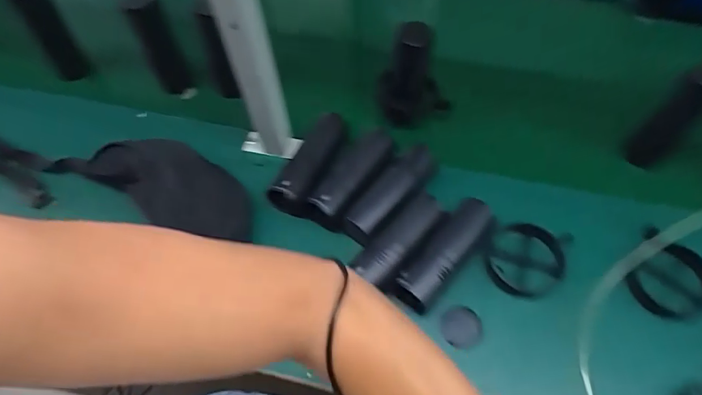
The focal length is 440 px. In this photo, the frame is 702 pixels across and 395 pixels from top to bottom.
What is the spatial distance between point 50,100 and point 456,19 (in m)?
0.879

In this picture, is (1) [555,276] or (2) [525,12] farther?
(2) [525,12]

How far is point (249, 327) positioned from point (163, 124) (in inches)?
24.31

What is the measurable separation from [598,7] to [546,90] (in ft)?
0.912

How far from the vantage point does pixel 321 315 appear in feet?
0.883

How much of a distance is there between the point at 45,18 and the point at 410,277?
75.5cm

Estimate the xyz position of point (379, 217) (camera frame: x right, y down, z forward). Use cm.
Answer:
(3.9, 2.6, 58.6)

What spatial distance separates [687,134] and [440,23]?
62.2 cm

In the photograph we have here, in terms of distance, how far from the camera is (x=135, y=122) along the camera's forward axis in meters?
0.780

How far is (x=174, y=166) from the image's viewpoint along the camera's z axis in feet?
1.991

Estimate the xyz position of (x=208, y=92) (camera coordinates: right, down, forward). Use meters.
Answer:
(-0.248, -0.183, 0.772)

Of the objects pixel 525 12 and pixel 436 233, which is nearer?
pixel 436 233

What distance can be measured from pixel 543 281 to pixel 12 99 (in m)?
0.928

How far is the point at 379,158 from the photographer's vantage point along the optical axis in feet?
2.003

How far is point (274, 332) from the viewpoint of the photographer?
0.260m

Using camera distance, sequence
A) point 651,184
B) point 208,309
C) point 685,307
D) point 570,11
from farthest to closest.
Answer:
point 570,11 → point 651,184 → point 685,307 → point 208,309

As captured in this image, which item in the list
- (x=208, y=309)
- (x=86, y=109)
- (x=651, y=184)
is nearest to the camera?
(x=208, y=309)

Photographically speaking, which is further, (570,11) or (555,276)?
(570,11)

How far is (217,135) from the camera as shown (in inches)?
28.69

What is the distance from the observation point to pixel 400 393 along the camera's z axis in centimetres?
27.4

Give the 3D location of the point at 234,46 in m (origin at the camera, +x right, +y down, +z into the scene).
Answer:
(-0.143, -0.185, 0.541)

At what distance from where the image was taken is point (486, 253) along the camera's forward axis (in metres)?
0.598

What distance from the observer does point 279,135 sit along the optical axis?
70.0 centimetres
